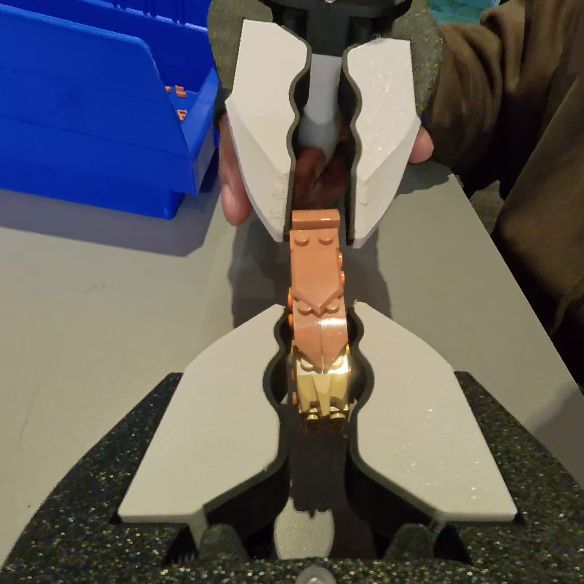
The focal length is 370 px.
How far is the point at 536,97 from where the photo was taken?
301mm

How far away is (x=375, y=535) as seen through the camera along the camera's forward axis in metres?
0.143

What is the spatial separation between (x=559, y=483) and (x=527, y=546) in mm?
16

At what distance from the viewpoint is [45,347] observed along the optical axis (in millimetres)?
184

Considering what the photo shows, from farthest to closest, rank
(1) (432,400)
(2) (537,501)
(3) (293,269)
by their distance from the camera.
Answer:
(3) (293,269) → (1) (432,400) → (2) (537,501)

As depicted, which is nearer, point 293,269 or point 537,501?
point 537,501

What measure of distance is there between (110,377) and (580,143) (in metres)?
0.319

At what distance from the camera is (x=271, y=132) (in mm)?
139

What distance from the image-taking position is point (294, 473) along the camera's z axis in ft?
0.515

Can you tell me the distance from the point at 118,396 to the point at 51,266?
0.304ft

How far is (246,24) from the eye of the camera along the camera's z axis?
164 mm

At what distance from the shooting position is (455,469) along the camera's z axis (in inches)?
2.53

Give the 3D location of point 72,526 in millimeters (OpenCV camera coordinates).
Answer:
(-36, 39, 60)

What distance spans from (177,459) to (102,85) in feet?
0.597

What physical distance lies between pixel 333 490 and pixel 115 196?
210mm

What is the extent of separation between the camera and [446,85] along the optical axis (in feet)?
0.987

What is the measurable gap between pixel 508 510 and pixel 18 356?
203mm

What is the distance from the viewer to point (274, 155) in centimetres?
13.5

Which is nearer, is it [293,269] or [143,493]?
[143,493]

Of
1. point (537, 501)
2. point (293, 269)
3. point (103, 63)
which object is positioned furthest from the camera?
point (103, 63)

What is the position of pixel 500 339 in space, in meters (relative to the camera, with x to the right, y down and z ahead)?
(0.135, 0.033, 0.229)

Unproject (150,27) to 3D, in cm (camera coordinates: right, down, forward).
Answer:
(-11.5, -21.5, 35.0)

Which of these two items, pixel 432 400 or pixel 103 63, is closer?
pixel 432 400
